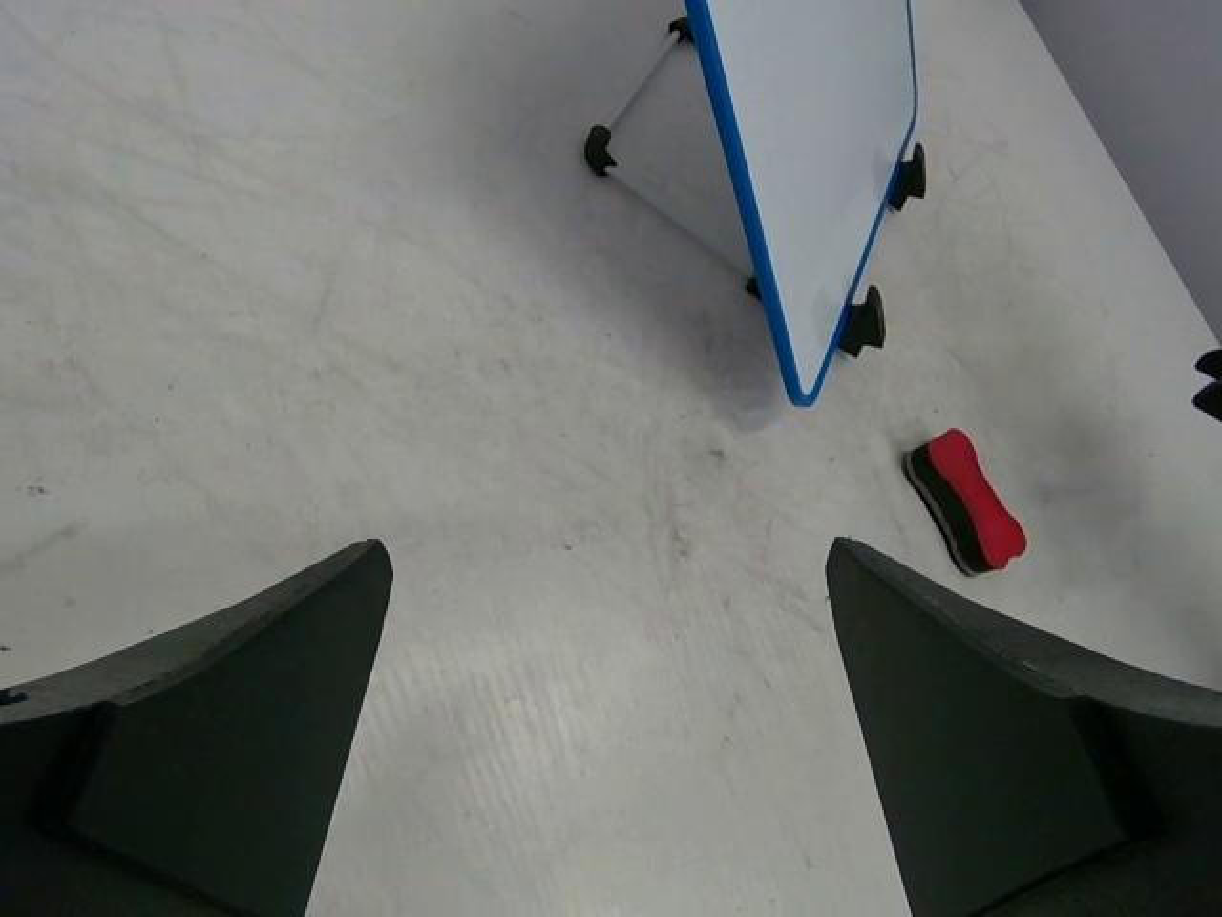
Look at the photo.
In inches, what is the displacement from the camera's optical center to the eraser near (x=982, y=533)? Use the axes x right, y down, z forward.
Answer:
7.1, 1.2, 14.5
